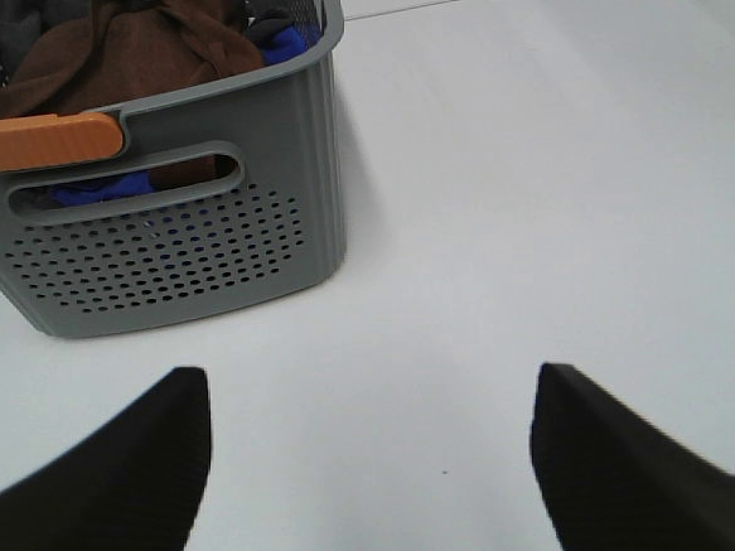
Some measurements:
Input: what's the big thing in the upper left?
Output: a plastic basket with cloth in it
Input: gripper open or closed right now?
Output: open
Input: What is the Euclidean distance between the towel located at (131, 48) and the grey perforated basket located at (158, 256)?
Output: 18.5cm
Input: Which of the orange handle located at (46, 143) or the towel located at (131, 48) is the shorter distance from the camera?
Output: The orange handle
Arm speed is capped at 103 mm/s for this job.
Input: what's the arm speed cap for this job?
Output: The arm speed cap is 103 mm/s.
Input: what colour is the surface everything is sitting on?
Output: The surface is white.
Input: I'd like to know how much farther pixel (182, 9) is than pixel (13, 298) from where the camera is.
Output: 11.7cm
